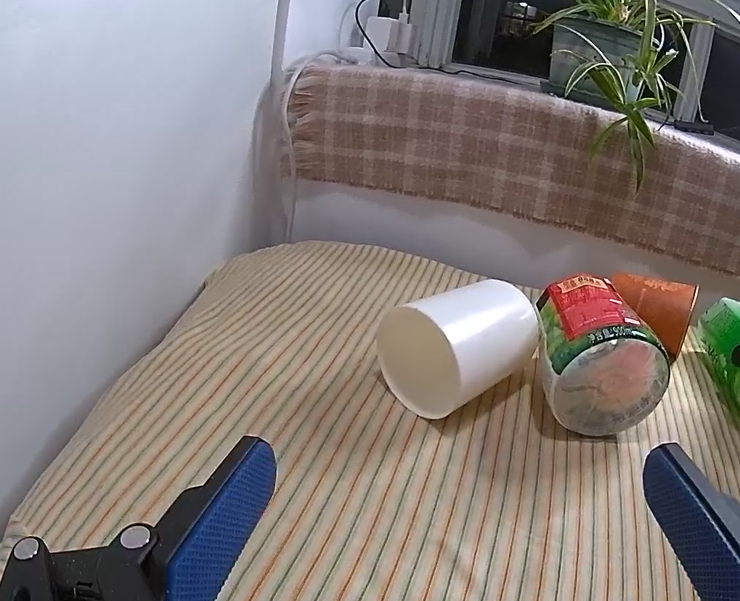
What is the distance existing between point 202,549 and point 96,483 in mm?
206

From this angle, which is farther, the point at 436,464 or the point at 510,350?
the point at 510,350

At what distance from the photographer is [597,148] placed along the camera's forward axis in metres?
0.391

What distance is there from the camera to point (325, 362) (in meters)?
0.327

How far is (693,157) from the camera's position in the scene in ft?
1.175

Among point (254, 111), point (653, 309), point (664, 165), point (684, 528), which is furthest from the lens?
point (254, 111)

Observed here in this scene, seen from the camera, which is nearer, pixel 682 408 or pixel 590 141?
pixel 682 408

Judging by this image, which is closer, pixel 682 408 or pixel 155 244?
pixel 682 408

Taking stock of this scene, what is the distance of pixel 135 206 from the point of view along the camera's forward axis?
34.2cm

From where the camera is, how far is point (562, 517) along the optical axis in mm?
215

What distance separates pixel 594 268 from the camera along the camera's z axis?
45.9 centimetres

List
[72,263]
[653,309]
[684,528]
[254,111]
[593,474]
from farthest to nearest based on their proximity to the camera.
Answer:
[254,111] → [653,309] → [72,263] → [593,474] → [684,528]

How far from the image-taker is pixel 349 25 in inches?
23.29

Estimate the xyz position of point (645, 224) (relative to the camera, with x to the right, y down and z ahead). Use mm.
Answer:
(294, -86, 413)

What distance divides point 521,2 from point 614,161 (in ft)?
2.947

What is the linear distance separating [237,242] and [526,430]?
38.1 centimetres

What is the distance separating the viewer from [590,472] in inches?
9.56

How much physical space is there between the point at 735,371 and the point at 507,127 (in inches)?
12.81

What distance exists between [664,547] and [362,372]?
9.21 inches

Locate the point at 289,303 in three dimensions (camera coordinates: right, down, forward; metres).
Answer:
(-0.072, 0.002, 0.397)

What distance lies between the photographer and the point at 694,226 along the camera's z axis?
1.272 ft

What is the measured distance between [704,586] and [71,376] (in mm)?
391

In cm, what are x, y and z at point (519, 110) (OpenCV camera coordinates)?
(14.5, -19.6, 41.0)
